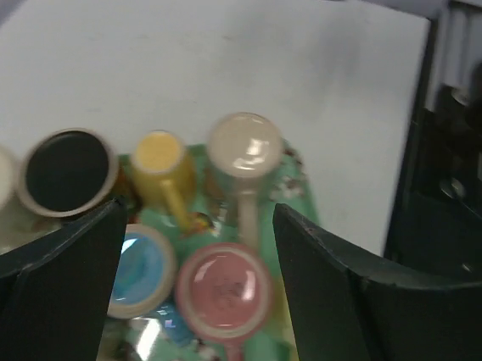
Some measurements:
Does the pale yellow cup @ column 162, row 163 fall inside the left half of the frame?
a: yes
b: no

a: yes

From the camera's view, if a tape measure were pulled out from the gripper to reach the pale yellow cup, which way would it extend, right or left?
a: left
b: right

a: left

